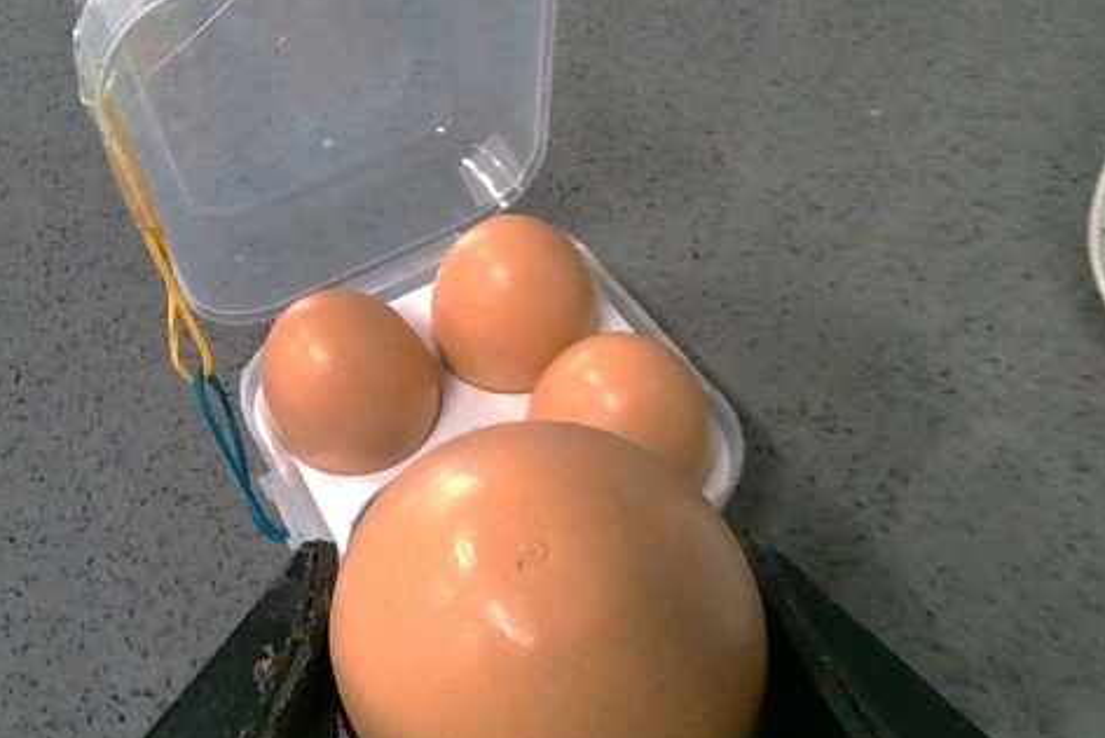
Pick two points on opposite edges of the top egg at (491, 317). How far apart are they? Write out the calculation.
Physical span ~ 4.3 cm
Endpoints: (445, 360), (571, 244)
Span in pixels = sqrt((571 - 445)**2 + (360 - 244)**2) = 171 px
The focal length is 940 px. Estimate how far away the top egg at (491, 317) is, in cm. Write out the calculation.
Distance = focal length * physical span / span in pixels = 940 * 4.3 / 171 = 23.6 cm
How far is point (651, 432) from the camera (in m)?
0.20
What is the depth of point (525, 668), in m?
0.07
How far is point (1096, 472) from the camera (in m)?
0.24
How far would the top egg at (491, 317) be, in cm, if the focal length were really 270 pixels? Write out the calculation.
Distance = focal length * physical span / span in pixels = 270 * 4.3 / 171 = 6.8 cm
